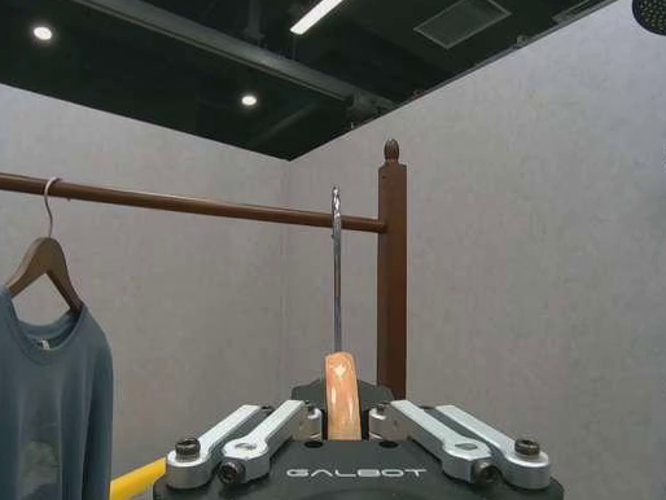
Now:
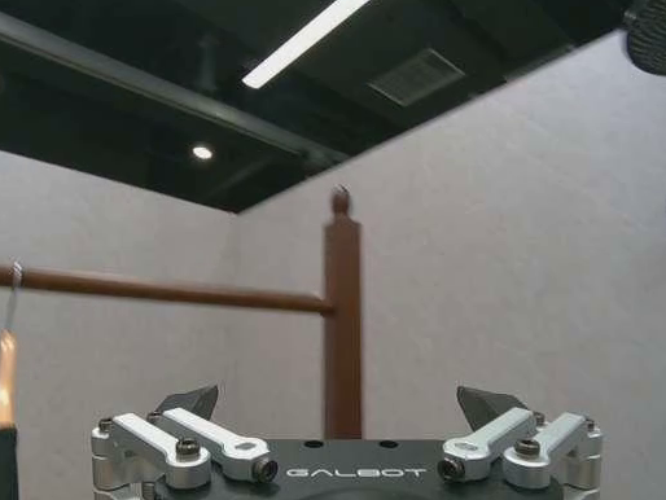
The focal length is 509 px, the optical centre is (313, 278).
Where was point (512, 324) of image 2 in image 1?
[536, 255]
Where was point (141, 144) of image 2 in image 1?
[190, 93]
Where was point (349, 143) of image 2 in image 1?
[393, 87]
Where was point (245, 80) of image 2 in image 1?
[290, 27]
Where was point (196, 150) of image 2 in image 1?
[243, 98]
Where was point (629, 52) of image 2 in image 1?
[636, 16]
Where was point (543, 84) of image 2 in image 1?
[575, 37]
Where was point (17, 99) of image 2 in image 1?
[75, 52]
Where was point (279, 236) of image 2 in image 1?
[328, 180]
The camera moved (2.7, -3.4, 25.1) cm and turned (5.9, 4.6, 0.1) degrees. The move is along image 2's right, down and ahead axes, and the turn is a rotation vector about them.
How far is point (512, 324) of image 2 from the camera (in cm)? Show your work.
Same point in image 1: (536, 255)
Lens distortion: small
With the camera's turn undone = (536, 255) rotated by (-5.9, -4.6, -0.1) degrees = (489, 307)
Shift in x = 489 - 512 = -23 px
Pixels from centre = 489 - 313 = 176 px
Depth = (focal length * move right - pixels from centre * move ahead) / shift = (509 * 2.7 - 176 * 25.1) / (-23) = (1374.3 - 4417.6) / (-23) = -3043.3 / (-23) = 132.3 cm
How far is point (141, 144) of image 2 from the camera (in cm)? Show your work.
Same point in image 1: (190, 93)
Lens distortion: small
With the camera's turn undone = (190, 93) rotated by (-5.9, -4.6, -0.1) degrees = (150, 147)
Shift in x = 150 - 141 = 9 px, too small to triangulate
Depth ≈ 567.5 cm
